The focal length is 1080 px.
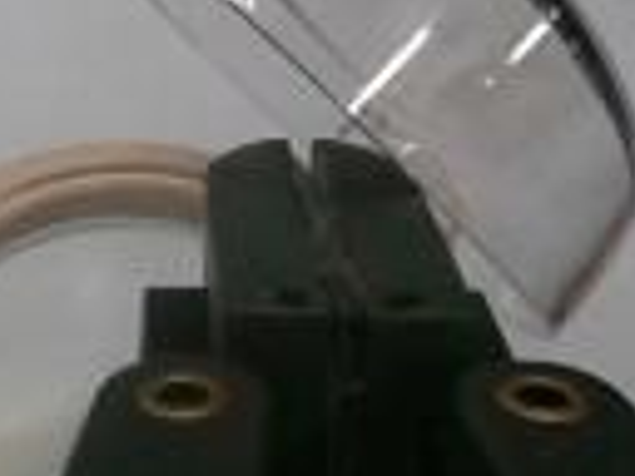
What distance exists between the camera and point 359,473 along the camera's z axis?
0.087 metres

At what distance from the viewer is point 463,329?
0.086m

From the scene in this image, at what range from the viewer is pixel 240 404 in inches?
3.00

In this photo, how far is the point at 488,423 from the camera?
7.5 cm

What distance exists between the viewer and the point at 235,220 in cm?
9.9

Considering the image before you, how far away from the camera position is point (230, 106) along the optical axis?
312 millimetres

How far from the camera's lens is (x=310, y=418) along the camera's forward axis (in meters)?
0.085
